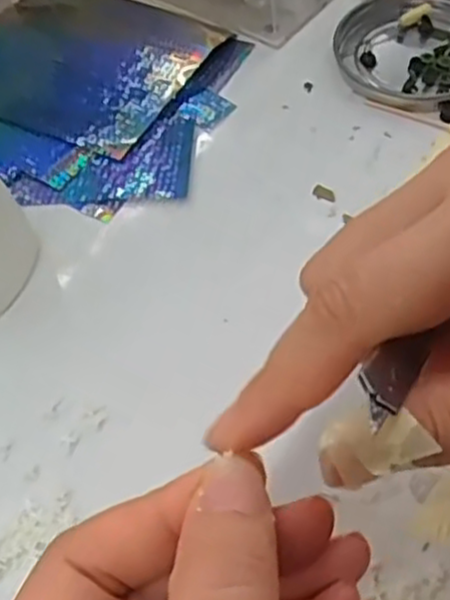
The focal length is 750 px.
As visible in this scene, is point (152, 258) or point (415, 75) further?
point (415, 75)

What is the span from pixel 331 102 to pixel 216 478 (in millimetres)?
227

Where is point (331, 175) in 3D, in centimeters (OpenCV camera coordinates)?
(4.5, -5.3, 31.5)

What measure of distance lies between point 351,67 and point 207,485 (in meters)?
0.249

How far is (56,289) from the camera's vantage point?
0.983 ft

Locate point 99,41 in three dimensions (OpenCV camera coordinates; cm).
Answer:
(-6.2, -13.0, 38.7)

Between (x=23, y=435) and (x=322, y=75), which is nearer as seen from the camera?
(x=23, y=435)

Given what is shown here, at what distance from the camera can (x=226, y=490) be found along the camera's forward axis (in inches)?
6.20

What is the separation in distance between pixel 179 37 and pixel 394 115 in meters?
0.121

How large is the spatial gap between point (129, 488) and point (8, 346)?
0.249ft

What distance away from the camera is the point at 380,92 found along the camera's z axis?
33.7 centimetres

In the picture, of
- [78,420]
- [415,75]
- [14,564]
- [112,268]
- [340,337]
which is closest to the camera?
[340,337]

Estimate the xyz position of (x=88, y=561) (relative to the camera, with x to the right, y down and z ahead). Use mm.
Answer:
(-28, 54, 159)

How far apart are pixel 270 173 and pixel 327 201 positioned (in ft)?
0.097

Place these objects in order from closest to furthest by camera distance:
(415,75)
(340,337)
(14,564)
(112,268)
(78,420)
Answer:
(340,337)
(14,564)
(78,420)
(112,268)
(415,75)

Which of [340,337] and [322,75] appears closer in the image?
[340,337]

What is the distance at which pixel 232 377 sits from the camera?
0.265 meters

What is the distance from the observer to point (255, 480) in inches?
6.35

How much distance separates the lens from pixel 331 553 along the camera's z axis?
165 millimetres

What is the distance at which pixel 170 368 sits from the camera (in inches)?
10.73

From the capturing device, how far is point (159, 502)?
162 mm

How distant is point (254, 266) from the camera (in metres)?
0.295

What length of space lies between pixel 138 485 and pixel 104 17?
10.29 inches
